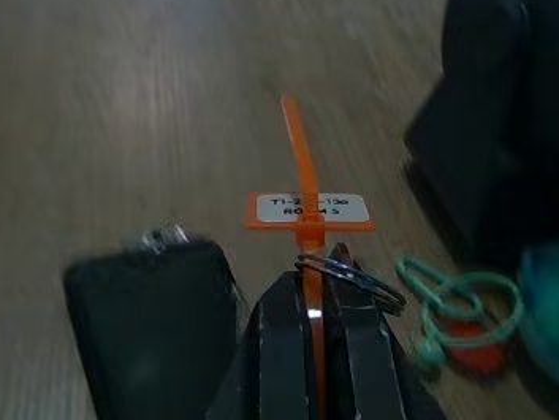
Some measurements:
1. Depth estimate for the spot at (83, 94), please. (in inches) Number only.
13.3
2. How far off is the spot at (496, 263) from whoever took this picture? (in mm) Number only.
285
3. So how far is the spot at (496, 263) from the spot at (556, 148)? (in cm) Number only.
6.3
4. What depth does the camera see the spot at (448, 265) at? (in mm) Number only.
298
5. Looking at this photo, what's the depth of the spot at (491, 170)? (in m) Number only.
0.269
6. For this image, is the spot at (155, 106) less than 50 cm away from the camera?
Yes
